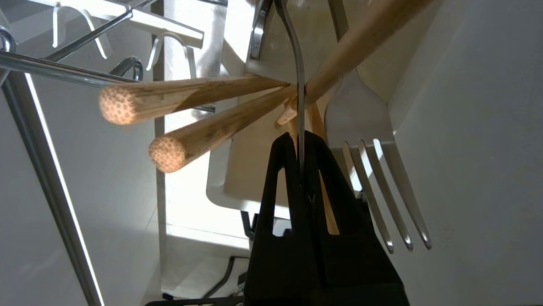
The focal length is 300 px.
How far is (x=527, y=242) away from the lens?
132 millimetres

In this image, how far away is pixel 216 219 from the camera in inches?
49.59

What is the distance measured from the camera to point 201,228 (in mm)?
1302

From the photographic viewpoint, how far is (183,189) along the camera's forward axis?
1155 mm

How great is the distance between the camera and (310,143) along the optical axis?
0.113m

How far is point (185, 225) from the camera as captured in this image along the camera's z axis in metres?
1.296

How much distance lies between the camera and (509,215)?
144 millimetres

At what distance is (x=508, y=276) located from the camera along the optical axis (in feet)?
0.463
